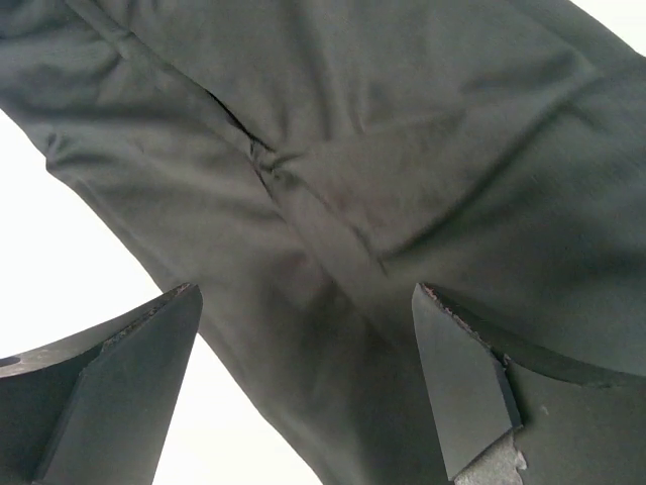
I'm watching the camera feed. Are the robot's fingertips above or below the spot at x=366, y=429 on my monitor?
above

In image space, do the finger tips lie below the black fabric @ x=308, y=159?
yes

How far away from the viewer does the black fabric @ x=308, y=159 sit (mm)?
179

